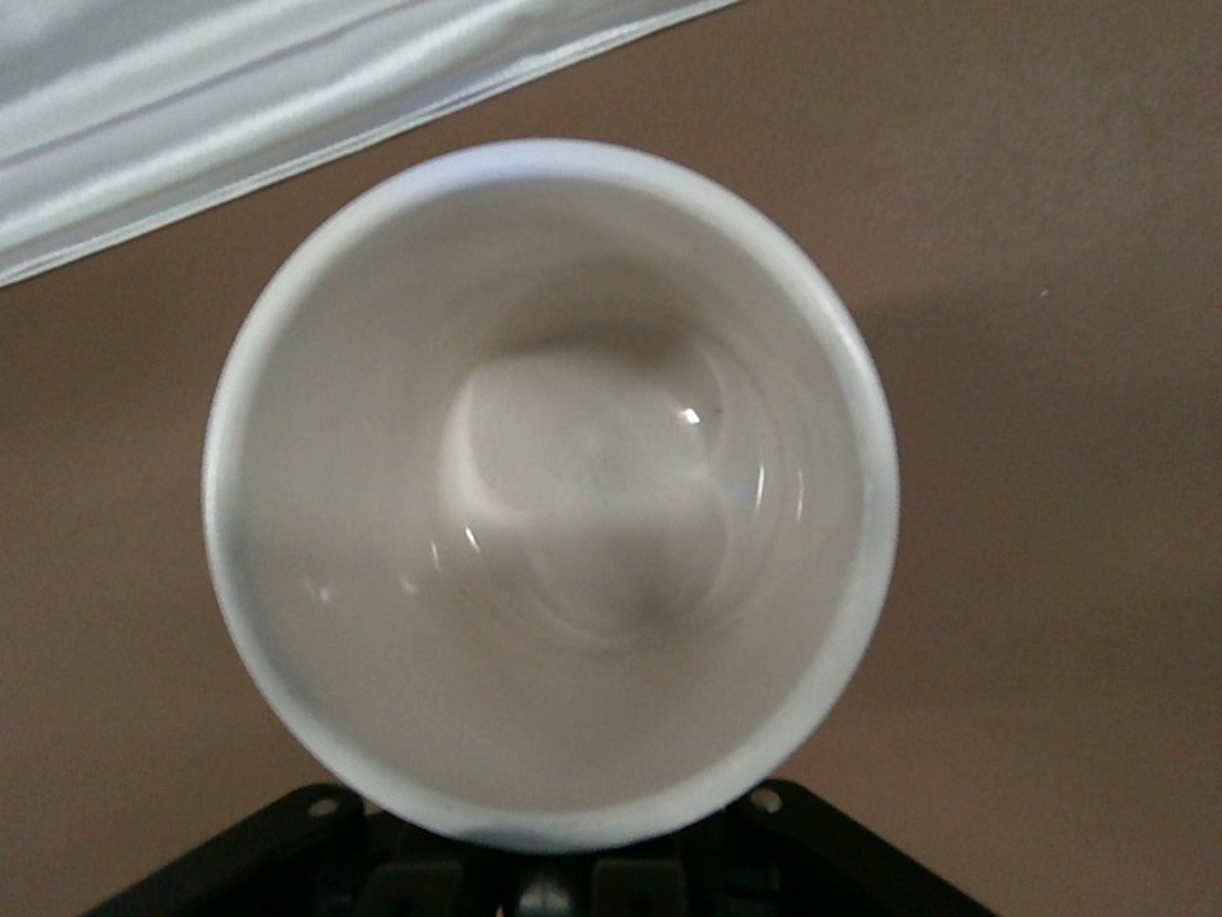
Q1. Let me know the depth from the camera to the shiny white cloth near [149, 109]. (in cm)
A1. Its depth is about 24.8 centimeters.

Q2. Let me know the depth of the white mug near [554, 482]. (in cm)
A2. Its depth is about 19.2 centimeters.

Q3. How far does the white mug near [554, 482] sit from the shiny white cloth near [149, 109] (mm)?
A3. It comes to 197 millimeters.

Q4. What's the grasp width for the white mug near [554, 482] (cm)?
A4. It measures about 10.1 centimeters.

